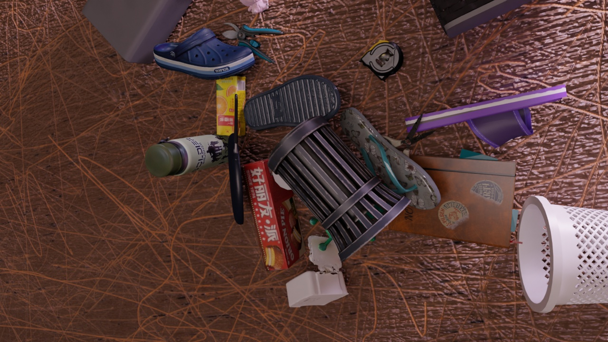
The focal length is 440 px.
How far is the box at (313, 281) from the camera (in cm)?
95.4
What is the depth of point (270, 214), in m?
0.931
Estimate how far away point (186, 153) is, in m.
0.904
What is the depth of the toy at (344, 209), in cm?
91.4
